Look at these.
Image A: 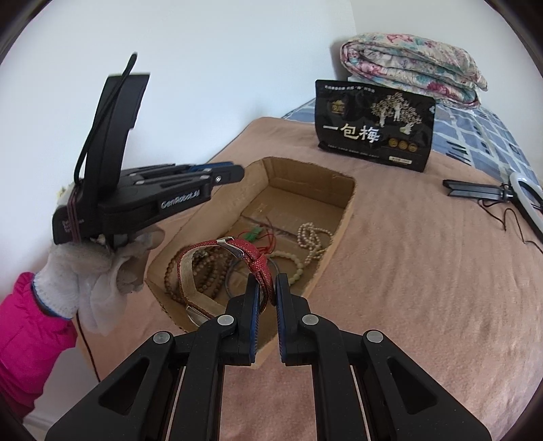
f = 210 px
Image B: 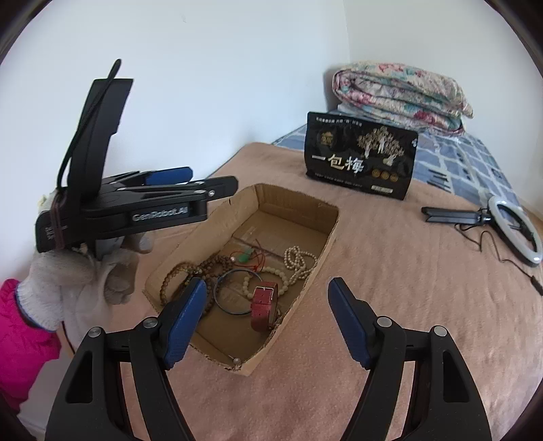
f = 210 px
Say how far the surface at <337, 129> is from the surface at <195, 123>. Approximately 0.329 m
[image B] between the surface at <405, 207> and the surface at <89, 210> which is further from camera The surface at <405, 207>
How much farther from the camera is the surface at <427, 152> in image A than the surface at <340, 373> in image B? 0.098 m
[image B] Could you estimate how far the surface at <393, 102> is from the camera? Approximately 0.736 m
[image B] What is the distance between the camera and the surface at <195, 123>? Approximately 0.445 m
